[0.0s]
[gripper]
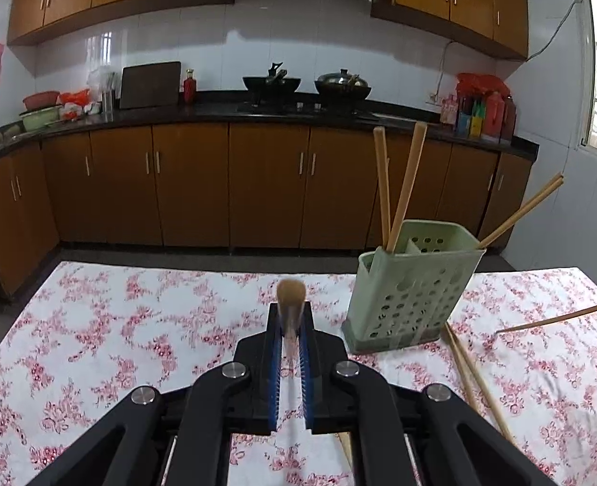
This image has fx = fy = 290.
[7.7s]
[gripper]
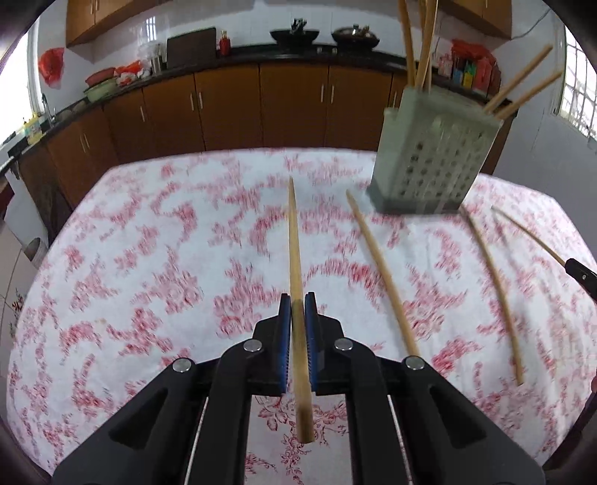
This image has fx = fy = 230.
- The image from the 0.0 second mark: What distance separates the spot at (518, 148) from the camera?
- 1.5 m
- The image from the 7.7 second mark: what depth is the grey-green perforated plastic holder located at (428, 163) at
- 0.2 m
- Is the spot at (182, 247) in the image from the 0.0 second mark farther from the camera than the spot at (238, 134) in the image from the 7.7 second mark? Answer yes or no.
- Yes
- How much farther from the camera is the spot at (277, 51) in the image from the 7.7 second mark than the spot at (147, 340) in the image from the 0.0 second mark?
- 0.8 m
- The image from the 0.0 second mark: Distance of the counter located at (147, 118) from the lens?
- 1.2 m
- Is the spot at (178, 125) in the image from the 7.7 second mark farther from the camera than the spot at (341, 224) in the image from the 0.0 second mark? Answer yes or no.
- No
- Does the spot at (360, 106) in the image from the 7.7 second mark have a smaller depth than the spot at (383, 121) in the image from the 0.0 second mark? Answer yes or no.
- Yes
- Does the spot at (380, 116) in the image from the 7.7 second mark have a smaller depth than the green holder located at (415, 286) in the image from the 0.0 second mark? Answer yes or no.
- No
